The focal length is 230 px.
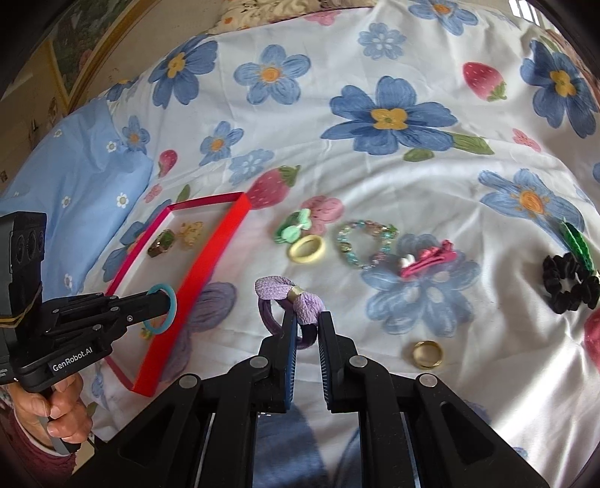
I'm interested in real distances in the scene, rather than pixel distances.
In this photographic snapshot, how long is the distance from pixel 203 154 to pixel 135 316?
0.550 meters

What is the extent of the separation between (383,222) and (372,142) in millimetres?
215

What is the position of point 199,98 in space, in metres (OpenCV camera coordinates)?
(-0.285, -0.428, 0.468)

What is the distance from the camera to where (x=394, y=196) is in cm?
25.8

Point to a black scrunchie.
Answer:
(570,287)

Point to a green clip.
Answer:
[579, 238]

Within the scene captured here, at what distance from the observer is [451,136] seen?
0.313 metres

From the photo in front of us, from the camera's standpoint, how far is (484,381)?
0.103 meters

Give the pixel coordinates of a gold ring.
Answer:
(428, 354)

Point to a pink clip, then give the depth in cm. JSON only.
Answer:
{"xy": [431, 257], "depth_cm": 18.7}

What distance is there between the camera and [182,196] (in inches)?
19.89

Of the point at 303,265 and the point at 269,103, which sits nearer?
the point at 303,265

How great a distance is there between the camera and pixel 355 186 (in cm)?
29.1

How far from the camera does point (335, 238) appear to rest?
0.831 ft

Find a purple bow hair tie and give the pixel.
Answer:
[289, 295]

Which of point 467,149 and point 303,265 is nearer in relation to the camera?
point 303,265

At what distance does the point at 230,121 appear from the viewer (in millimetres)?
509

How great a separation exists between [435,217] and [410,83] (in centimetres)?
38.6

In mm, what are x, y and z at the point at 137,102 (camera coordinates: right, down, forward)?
(-560, -520, 487)

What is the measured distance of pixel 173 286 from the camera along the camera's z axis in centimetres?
27.0

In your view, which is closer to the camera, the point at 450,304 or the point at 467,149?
the point at 450,304

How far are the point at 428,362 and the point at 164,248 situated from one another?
0.378 meters
